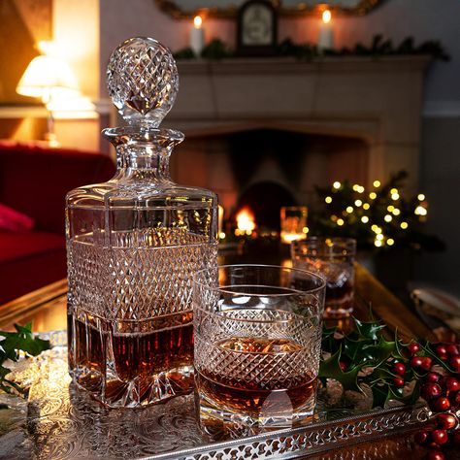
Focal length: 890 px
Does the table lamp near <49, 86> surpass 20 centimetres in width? yes
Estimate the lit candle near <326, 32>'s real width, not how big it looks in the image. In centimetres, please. 6.5 centimetres
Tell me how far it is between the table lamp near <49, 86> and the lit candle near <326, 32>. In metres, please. 1.392 metres
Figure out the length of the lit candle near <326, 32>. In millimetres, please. 185 millimetres
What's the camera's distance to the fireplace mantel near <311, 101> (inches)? 168.0 inches
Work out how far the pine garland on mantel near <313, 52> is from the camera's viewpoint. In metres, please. 4.159 metres
